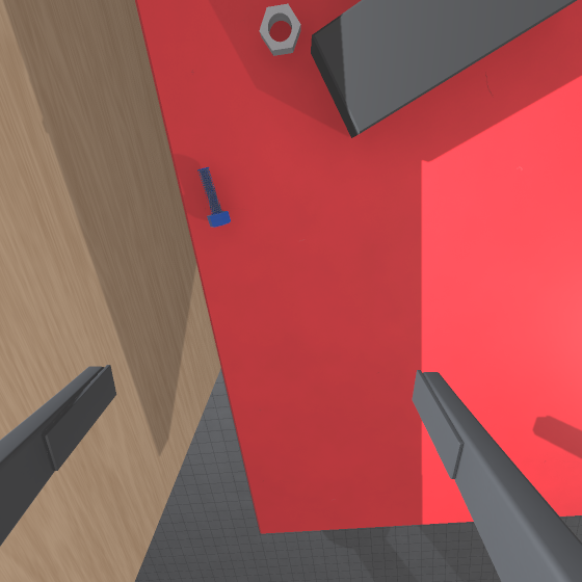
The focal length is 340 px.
**Question:** Please give distance of the nut at (270, 20) from the block at (412, 49). Report lengths in millimeters.
**Answer:** My estimate is 76 mm.

**Question:** Please give distance of the bolt at (214, 202) from the point at (511, 206). Report lengths in millimeters.
**Answer:** My estimate is 189 mm.

**Question:** Please give distance of the point at (34, 109) from the point at (81, 445). Report lengths in millimeters.
**Answer:** My estimate is 262 mm.

**Question:** Please give distance of the point at (387, 331) from the point at (501, 114). Report lengths in millimeters.
**Answer:** My estimate is 152 mm.

**Question:** Please give distance of the point at (231, 137) from the point at (236, 423). Report lengths in millimeters.
**Answer:** My estimate is 219 mm.

